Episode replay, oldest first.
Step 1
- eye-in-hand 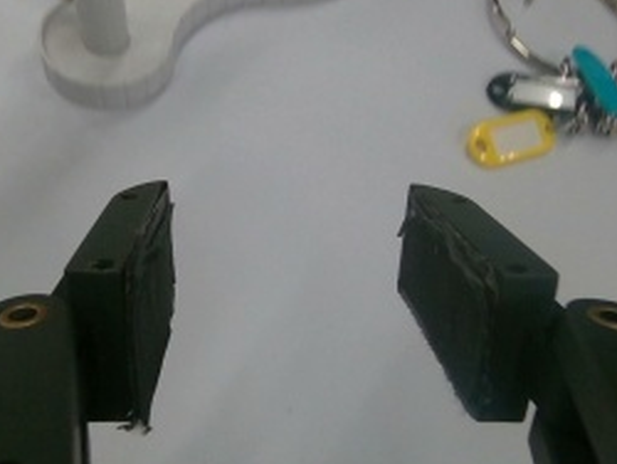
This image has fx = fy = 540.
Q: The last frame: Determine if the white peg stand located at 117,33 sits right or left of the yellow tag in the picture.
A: left
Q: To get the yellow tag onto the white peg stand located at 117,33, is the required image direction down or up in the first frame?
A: up
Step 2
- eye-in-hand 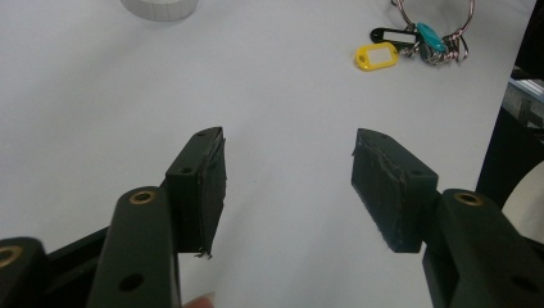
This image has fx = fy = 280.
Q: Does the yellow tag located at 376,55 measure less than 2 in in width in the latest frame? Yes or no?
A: yes
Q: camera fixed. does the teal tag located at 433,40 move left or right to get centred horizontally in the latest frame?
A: left
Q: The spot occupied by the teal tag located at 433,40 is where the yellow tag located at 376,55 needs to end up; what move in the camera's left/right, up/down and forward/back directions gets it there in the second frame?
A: right 2.2 in / up 0.7 in / forward 0.3 in
